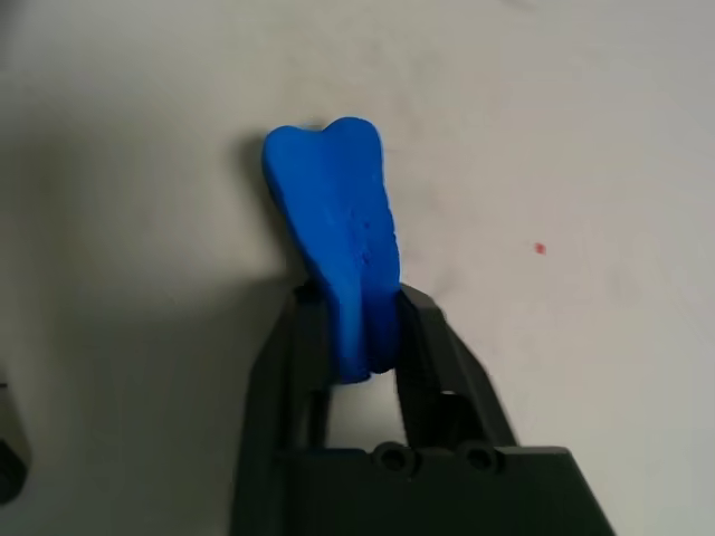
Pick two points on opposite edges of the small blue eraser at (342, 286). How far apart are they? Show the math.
Real size ≈ 6.9 cm
Edge pixels: (318, 130), (358, 381)
Size in the image = √((358 − 318)² + (381 − 130)²) = 254 px
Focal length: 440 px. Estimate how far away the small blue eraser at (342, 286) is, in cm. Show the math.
Distance from the camera = focal length × real size / size in the image = 440 × 6.9 / 254 = 12.0 cm
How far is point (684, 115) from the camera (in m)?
0.175
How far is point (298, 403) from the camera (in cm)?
8.0
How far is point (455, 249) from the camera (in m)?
0.162
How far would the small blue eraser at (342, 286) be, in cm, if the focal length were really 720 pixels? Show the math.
Distance from the camera = focal length × real size / size in the image = 720 × 6.9 / 254 = 19.6 cm
